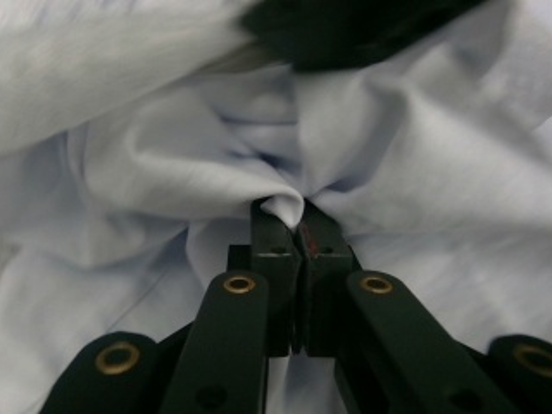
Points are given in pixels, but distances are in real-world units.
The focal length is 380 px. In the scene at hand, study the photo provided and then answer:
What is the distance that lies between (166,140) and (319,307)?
2.37 inches

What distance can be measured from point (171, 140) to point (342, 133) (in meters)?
0.05

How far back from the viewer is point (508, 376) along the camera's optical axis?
58mm

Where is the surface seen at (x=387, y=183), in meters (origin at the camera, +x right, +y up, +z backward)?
(0.030, 0.006, -0.103)

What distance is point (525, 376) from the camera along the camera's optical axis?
57 mm

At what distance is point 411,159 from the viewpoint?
0.328 ft

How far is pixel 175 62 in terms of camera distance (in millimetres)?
93

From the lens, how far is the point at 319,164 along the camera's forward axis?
0.10 metres

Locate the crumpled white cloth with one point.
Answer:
[168,163]

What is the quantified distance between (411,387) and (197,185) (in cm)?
6.9

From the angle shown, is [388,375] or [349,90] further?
[349,90]

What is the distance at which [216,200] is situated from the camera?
0.337 feet

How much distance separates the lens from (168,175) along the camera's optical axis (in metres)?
0.10

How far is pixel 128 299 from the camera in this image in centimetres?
13.6

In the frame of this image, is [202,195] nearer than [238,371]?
No

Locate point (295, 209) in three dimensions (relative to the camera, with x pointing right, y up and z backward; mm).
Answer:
(5, -1, -100)

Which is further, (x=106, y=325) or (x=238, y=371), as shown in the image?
(x=106, y=325)

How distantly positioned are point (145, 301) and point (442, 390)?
0.369 feet
